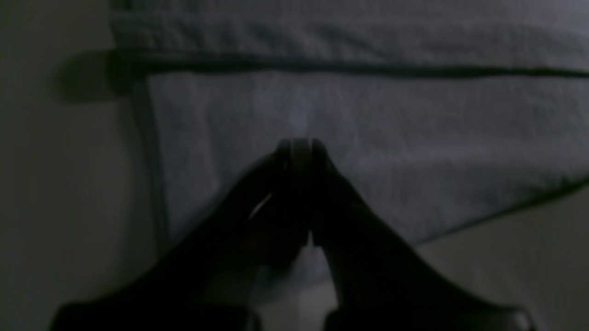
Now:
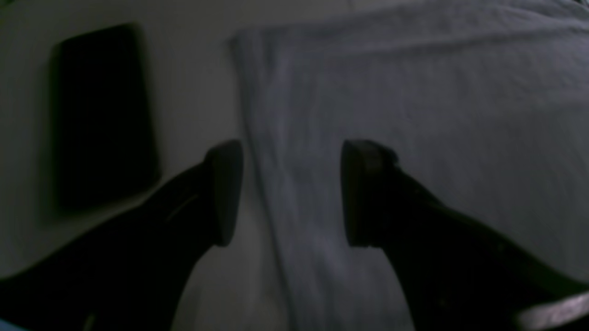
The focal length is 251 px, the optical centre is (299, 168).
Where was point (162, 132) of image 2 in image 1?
out of view
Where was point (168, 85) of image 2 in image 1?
out of view
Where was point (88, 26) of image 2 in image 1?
out of view
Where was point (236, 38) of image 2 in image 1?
out of view
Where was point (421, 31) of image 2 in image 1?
out of view
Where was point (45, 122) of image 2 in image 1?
out of view
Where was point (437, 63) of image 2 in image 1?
out of view
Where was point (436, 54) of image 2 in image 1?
out of view
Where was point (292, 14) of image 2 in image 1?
out of view
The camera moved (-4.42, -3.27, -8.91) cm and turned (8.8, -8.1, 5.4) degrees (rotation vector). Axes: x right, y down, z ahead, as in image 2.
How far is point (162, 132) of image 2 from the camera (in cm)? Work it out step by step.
Same point in image 1: out of view, so can't triangulate
Depth ≈ 20.8 cm
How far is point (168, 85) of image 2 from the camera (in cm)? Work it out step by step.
Same point in image 1: out of view, so can't triangulate
Depth ≈ 22.1 cm
